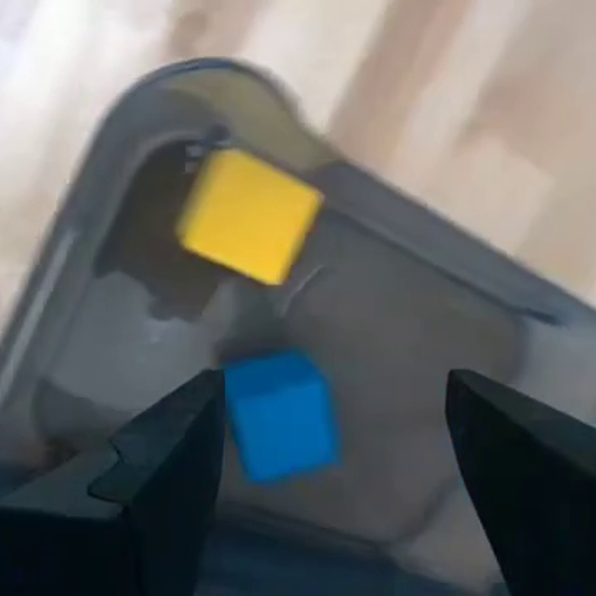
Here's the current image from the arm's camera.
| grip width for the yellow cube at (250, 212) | 3 cm. |
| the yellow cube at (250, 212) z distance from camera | 15 cm. |
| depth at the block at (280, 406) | 17 cm. |
